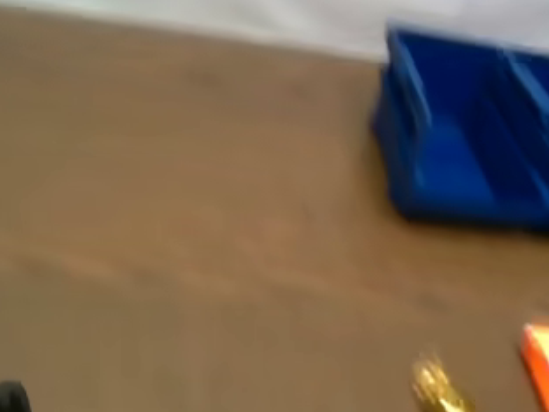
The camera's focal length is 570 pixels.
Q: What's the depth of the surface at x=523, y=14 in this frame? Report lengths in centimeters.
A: About 55.9 centimeters
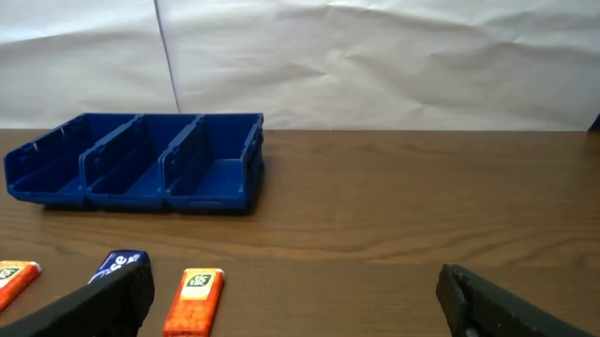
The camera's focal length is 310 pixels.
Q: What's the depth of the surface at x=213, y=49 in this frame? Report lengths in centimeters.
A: About 53.0 centimeters
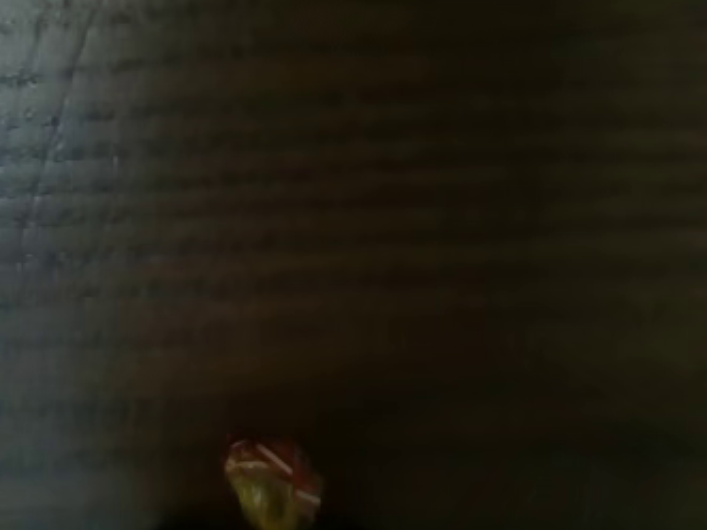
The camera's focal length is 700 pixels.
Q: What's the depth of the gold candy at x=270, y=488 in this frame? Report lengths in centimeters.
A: About 7.9 centimeters
